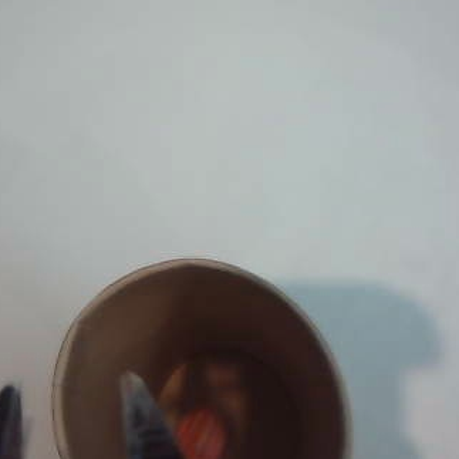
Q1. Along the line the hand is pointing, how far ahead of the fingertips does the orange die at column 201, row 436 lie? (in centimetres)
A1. around 8.2 centimetres

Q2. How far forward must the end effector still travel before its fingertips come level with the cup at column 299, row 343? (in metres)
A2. around 0.059 metres

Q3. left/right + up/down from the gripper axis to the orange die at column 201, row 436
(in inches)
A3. 1.2 inches to the right, then 5.3 inches down

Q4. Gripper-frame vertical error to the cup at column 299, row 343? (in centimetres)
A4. 5.8 centimetres down

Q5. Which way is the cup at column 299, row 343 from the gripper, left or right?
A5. right

